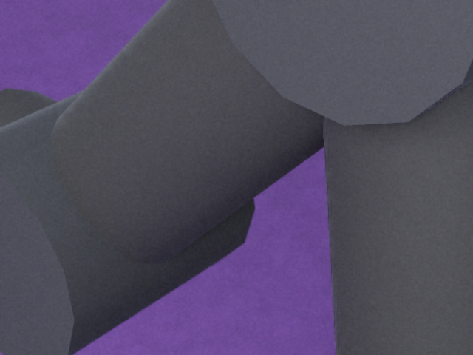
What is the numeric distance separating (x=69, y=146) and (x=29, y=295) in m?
0.071

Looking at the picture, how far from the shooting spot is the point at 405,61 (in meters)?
0.318

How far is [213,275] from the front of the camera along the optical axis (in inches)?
68.26

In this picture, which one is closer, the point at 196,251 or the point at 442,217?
the point at 442,217

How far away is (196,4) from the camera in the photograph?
15.71 inches

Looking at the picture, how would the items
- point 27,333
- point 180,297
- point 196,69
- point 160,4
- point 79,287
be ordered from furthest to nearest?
1. point 160,4
2. point 180,297
3. point 27,333
4. point 79,287
5. point 196,69

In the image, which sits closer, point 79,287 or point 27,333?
point 79,287

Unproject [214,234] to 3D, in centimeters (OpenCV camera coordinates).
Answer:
(-1.0, 2.7, 53.4)

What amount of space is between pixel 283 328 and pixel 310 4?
1330 millimetres

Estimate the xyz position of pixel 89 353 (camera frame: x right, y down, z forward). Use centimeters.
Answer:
(-20.4, 24.3, 157.7)

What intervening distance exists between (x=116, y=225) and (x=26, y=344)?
0.276ft

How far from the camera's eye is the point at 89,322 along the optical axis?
0.491m

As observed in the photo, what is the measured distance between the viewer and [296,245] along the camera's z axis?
180.7cm

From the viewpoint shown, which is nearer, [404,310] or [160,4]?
[404,310]

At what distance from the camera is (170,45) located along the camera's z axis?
0.411 m

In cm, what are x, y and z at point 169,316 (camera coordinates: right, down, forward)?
(-9.7, 20.1, 165.0)

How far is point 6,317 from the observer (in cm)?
51.9

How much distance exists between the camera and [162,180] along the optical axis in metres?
0.440

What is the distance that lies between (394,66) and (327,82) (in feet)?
0.087

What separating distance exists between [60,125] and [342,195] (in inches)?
6.23

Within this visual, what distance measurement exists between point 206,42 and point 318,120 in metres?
0.047

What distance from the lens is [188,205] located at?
0.451m

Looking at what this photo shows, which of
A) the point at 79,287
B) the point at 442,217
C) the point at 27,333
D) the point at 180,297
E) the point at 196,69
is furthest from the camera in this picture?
the point at 180,297
